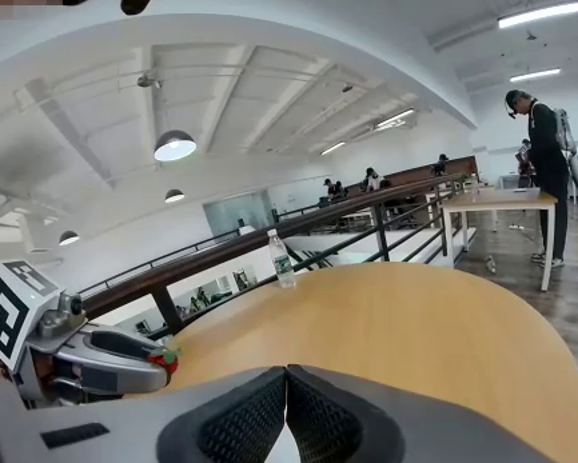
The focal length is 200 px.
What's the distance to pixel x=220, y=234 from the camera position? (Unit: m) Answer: Pixel x=220, y=234 appears at a camera distance of 5.579 meters.
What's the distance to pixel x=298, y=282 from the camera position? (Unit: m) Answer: Pixel x=298, y=282 appears at a camera distance of 0.768 meters.
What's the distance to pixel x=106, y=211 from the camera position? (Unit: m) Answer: Pixel x=106, y=211 appears at a camera distance of 4.135 meters.
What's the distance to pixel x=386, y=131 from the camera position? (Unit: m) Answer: Pixel x=386, y=131 appears at a camera distance of 5.453 meters.
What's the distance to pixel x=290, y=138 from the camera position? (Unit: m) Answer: Pixel x=290, y=138 appears at a camera distance of 5.751 meters.
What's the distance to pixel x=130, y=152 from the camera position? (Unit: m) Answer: Pixel x=130, y=152 appears at a camera distance of 3.705 meters.
